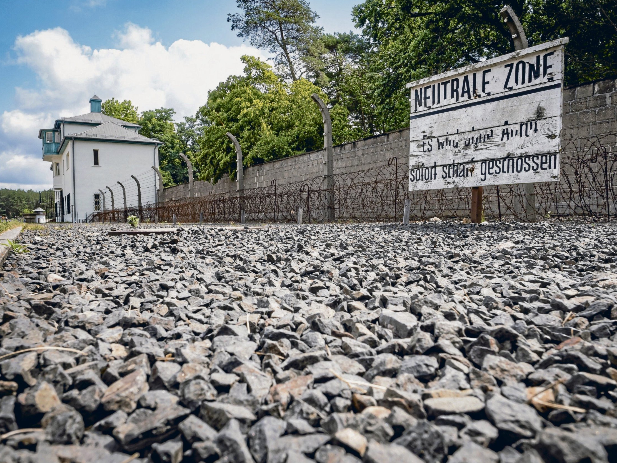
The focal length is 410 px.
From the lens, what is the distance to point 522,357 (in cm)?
135

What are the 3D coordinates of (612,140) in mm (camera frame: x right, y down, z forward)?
(4881, -1466, 6615)

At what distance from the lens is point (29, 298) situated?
2.12 metres

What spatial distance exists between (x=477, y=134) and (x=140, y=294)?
571 centimetres

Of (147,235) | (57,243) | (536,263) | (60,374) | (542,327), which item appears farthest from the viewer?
(147,235)

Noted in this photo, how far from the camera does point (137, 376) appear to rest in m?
1.20

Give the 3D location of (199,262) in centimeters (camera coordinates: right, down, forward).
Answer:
(-91, 26, 342)

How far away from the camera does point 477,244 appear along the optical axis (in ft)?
13.6

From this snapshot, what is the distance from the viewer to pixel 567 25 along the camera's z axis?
43.5ft

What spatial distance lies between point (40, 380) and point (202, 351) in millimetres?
478

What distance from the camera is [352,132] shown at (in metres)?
21.5

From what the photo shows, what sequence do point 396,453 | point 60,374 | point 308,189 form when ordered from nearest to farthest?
point 396,453 < point 60,374 < point 308,189

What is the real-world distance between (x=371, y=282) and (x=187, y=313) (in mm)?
1180

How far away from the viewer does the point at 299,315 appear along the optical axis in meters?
1.88

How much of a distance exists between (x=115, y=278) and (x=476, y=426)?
8.06ft

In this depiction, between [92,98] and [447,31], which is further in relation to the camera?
[92,98]

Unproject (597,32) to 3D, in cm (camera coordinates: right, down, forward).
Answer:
(944, -652, 1351)

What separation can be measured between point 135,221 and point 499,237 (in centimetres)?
665

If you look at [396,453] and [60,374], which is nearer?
[396,453]

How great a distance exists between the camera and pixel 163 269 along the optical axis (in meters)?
3.16

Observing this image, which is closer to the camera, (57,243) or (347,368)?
(347,368)

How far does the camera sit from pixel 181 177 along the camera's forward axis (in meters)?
42.2

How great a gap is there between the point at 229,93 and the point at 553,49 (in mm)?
18158
